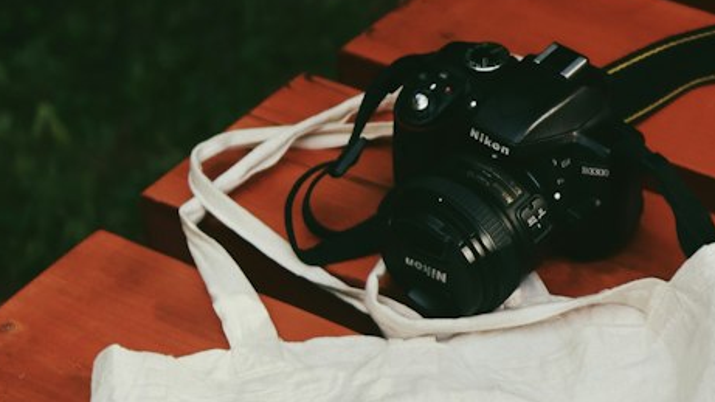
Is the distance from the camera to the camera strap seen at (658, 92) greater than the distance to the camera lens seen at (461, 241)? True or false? true
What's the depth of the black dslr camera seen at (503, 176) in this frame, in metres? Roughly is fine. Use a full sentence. From where the picture was taken, the black dslr camera seen at (503, 176) is about 1.2 meters away.
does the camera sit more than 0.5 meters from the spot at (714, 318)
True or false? true
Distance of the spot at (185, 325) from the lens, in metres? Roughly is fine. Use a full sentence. The distance from the camera to the spot at (185, 325) comes out to 1.3 meters.
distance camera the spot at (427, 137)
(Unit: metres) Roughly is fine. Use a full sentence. The spot at (427, 137) is at a depth of 1.3 meters.
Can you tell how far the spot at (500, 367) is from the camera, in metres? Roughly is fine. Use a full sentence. From where the picture was taken, the spot at (500, 367) is about 1.2 meters away.
